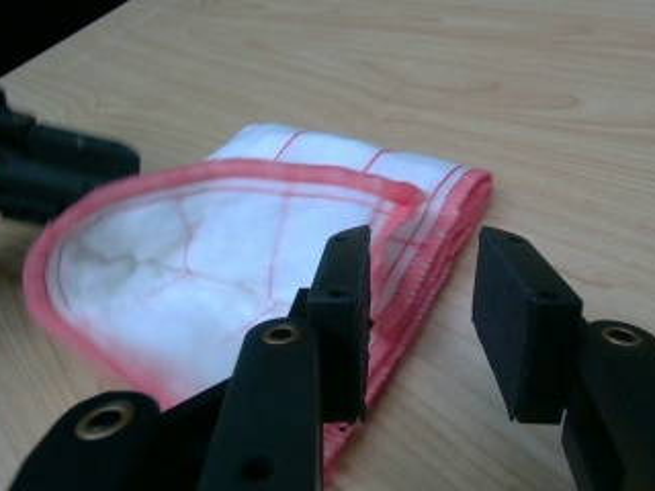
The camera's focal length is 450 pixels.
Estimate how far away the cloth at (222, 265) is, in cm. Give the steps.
Actual size: about 15.9 cm
Edge pixels: (25, 267), (451, 263)
Size in pixels = sqrt((451 - 25)^2 + (267 - 263)^2) = 426 px
Distance from the camera = focal length * actual size / size in pixels = 450 * 15.9 / 426 = 16.8 cm
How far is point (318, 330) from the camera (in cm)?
7.3
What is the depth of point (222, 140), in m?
0.270
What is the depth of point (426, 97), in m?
0.246
